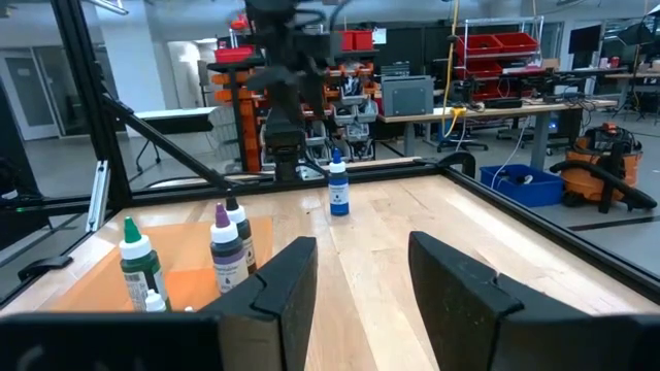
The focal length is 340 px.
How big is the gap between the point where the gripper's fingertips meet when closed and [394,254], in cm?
36.5

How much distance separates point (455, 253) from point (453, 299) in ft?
0.05

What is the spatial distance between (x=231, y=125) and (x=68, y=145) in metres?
3.23

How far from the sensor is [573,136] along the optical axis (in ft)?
11.72

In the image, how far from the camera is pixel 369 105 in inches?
88.21

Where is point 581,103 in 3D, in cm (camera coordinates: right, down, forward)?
(184.0, -62.2, 243.6)

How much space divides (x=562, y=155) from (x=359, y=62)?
2.43 m

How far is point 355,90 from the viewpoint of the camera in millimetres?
2166

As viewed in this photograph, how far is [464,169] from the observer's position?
786mm

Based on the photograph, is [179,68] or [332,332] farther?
[179,68]

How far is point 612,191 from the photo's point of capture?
7.386 feet

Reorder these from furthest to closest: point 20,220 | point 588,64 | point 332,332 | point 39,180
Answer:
point 588,64 > point 39,180 > point 20,220 > point 332,332

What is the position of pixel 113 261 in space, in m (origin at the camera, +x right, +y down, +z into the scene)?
(-0.265, 0.090, 0.399)

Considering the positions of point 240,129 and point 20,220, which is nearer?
point 20,220

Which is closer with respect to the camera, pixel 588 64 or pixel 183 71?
pixel 588 64

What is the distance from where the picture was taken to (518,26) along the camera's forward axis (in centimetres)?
434.5

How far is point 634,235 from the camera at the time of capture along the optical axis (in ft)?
6.44

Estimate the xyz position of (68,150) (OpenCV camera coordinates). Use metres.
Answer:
(-3.327, -0.460, 4.141)

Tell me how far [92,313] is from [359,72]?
2.25 metres

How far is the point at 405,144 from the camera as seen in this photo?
2.51m

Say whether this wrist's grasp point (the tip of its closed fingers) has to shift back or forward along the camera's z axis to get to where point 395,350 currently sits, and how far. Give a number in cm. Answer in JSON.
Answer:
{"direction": "forward", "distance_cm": 18.8}

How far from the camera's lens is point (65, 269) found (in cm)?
47.4

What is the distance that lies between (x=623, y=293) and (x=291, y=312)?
43.6 cm

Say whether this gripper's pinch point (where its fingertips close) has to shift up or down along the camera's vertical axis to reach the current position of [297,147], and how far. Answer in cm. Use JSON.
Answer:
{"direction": "up", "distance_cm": 10.7}

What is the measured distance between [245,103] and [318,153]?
62.9 cm

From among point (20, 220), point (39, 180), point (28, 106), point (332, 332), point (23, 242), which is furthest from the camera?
point (28, 106)

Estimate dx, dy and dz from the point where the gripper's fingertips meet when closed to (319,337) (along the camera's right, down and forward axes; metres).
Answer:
(-0.023, 0.125, 0.208)
